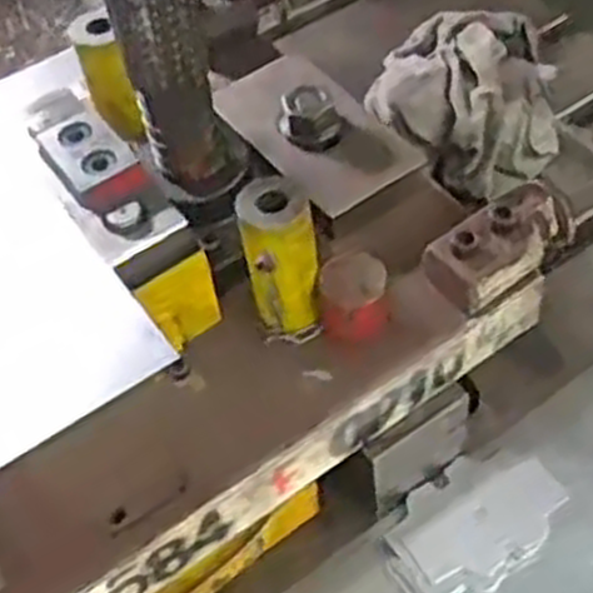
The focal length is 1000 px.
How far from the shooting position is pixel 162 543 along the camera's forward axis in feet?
1.777

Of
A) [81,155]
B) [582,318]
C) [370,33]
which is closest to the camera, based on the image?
[81,155]

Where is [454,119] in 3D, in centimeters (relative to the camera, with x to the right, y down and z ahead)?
(13.2, -14.7, 81.6)

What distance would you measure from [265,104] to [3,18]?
0.854 meters

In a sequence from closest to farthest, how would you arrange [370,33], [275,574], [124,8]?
[124,8] → [275,574] → [370,33]

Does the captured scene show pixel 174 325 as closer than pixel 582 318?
Yes

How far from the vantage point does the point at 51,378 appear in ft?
1.655

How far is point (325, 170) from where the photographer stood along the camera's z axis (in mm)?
638

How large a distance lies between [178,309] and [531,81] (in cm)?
41.8

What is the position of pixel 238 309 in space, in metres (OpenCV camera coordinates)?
(-0.035, 0.008, 0.604)

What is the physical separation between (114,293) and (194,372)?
8.0 cm

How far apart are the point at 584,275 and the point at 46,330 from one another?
43.6 cm

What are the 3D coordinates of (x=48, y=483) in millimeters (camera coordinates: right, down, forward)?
(-131, 99, 543)

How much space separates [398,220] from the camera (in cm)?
63.5

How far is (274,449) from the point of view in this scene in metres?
0.571

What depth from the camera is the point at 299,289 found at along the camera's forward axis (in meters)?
0.571

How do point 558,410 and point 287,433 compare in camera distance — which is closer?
point 287,433

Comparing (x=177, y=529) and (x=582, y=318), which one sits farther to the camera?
(x=582, y=318)

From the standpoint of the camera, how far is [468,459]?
0.682m

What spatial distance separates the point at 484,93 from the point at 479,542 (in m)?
0.373

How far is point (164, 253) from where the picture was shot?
559mm

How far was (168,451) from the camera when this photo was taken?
0.565 meters

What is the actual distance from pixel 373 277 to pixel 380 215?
0.072m
